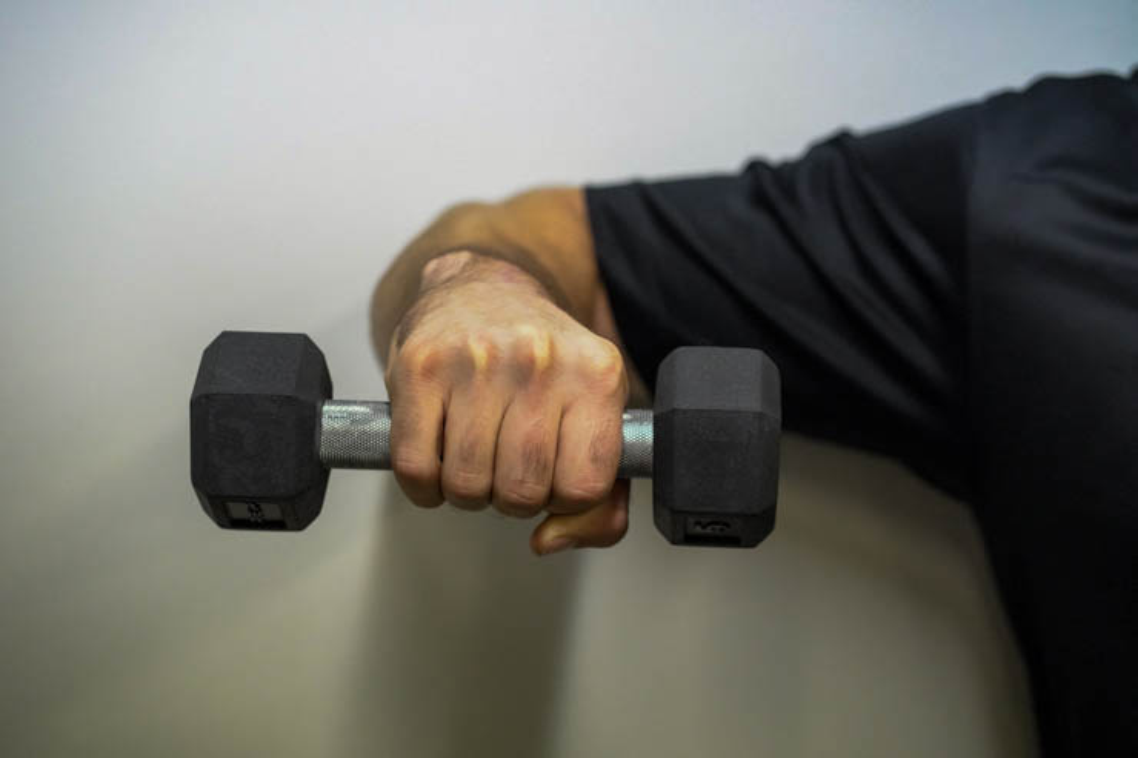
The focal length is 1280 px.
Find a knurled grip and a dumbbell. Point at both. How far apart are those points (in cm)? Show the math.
Knurled grip: pixel (371, 437), depth ≈ 48.3 cm
Dumbbell: pixel (319, 434), depth ≈ 48.1 cm
Gap across the image ≈ 1.9 cm
Depth gap = 48.3 − 48.1 = 0.2 cm
Straight-line distance = √(gap across the image² + depth gap²) = √(1.9² + 0.2²) = 1.9 cm
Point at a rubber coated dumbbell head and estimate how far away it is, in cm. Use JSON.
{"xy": [259, 431], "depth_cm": 47.1}
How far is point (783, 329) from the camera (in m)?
0.651
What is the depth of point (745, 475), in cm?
46.7
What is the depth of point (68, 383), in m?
0.721
